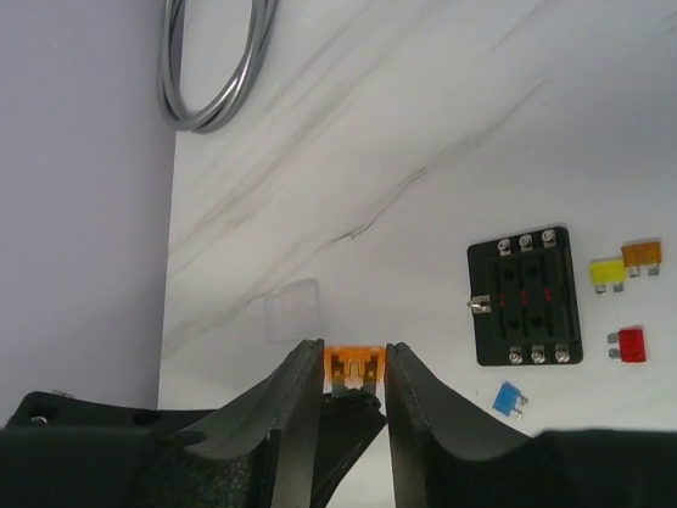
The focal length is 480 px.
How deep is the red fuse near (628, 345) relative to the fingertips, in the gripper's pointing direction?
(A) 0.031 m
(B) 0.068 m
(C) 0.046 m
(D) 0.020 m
(B)
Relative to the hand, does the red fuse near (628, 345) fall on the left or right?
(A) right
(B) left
(A)
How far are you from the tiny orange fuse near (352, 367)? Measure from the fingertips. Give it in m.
0.006 m
